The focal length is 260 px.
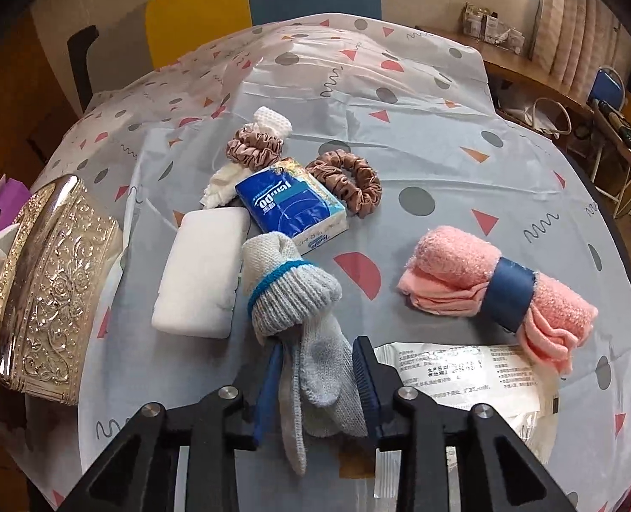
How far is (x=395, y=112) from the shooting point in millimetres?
271

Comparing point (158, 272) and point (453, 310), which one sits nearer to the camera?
point (453, 310)

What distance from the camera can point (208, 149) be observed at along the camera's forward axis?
0.241 metres

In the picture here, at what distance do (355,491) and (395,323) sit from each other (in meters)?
0.106

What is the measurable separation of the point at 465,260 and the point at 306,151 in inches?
7.16

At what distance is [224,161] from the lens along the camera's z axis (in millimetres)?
242

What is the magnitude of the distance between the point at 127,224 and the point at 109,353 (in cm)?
12.2

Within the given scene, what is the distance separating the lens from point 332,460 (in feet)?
0.364

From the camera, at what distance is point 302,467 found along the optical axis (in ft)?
0.325

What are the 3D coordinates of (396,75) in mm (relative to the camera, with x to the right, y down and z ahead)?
(118, -268, 303)

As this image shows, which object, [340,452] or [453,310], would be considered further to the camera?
[453,310]

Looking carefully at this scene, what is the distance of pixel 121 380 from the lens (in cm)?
14.1

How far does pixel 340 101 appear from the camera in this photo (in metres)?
0.271

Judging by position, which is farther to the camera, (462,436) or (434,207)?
(434,207)

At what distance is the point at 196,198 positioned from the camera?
0.228 m

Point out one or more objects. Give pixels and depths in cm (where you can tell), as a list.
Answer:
- blue tissue pack [291, 207]: 17.3 cm
- white cloth [226, 183]: 21.0 cm
- white sponge [200, 270]: 16.4 cm
- embossed gold box [47, 283]
- clear packet [463, 380]
- bundled grey knit glove [298, 304]: 10.4 cm

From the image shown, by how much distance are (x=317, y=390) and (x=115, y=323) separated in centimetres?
18.2

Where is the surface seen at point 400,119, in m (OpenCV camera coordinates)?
(0.098, -0.160, 0.263)
